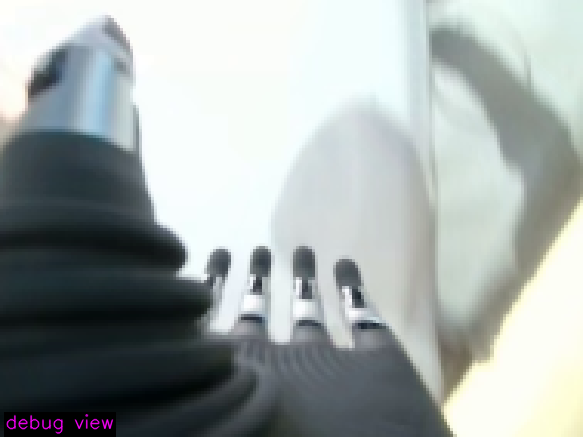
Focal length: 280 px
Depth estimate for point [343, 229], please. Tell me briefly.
The depth of point [343, 229] is 265 millimeters.

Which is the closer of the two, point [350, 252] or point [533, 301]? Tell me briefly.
Depth-wise, of point [350, 252] and point [533, 301], the nearer is point [350, 252].

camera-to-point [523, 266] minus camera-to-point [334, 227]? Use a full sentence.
Point [523, 266] is more remote from the camera than point [334, 227] by 92 millimeters.

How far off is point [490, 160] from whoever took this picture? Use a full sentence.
The distance between the camera and point [490, 160] comes out to 331 millimeters.

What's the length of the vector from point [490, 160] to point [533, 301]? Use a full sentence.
The real-world distance between point [490, 160] and point [533, 301] is approximately 179 millimeters.

